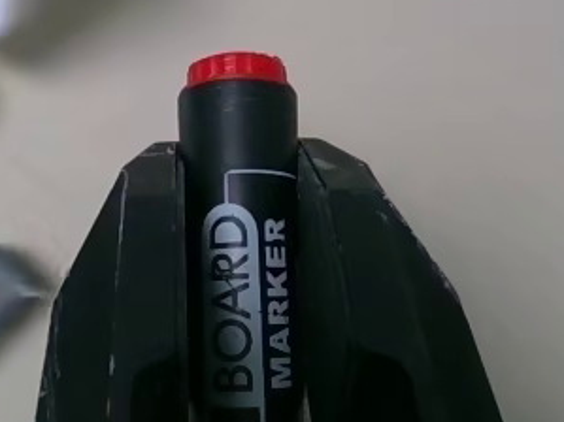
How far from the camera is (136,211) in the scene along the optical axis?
3.88 inches

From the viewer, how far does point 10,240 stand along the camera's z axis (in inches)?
7.17

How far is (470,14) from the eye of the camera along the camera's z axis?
225 mm

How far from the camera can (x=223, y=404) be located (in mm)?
102

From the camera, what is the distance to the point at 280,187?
0.362 ft

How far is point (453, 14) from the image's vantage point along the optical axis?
0.735 ft

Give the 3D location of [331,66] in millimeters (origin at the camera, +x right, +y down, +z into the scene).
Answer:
(14, -41, 212)

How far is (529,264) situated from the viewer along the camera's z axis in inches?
8.35

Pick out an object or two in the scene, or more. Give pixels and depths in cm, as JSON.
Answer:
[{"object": "marker", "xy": [236, 210], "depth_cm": 10.7}]

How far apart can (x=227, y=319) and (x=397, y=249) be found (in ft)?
0.085

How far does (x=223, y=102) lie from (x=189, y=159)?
1.0cm

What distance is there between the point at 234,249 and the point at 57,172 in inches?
3.87

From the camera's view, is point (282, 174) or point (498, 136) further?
point (498, 136)

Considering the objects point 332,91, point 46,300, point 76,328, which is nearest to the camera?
point 76,328

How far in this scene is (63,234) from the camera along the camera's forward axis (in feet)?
0.609

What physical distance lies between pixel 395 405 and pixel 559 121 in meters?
0.163

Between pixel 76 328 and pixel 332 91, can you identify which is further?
pixel 332 91

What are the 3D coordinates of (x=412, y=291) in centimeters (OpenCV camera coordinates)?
(1.4, 0.9, 8.9)
